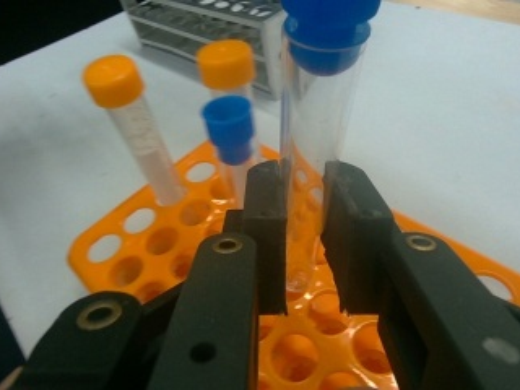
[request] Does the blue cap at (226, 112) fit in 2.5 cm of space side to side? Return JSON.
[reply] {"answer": true}
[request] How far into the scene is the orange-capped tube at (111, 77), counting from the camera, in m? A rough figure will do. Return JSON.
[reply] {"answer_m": 0.13}
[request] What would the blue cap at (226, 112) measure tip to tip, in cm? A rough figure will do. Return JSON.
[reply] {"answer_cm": 2}
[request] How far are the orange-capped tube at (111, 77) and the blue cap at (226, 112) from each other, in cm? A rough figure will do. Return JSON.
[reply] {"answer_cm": 5}
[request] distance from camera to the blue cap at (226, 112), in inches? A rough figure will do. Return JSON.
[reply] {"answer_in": 4}
